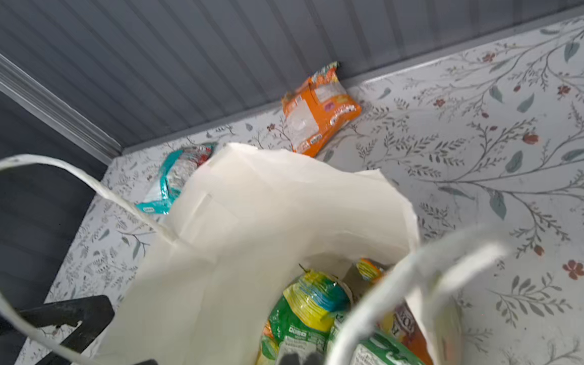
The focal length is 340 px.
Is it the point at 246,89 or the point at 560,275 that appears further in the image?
the point at 246,89

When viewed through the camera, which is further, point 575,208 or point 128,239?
point 128,239

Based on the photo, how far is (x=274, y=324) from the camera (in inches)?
11.92

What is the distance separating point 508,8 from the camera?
492 millimetres

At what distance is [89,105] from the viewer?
0.814 metres

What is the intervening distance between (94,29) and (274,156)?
0.592 metres

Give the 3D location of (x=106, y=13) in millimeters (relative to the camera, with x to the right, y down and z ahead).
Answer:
(-325, -278, 603)

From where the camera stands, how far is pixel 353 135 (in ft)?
1.764

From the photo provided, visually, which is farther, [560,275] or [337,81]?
[337,81]

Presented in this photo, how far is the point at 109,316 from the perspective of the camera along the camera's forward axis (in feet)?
0.649

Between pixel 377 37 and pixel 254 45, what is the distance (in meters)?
0.216

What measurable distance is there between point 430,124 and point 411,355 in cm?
33.9

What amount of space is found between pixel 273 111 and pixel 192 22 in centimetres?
20.2

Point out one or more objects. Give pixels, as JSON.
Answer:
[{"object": "white cord handle", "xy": [338, 356]}]

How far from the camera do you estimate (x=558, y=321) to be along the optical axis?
303 millimetres

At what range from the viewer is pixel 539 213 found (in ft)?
1.157

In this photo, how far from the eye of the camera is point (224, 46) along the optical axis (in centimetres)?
62.3

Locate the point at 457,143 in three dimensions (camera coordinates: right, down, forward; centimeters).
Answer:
(21.7, -4.9, 44.0)
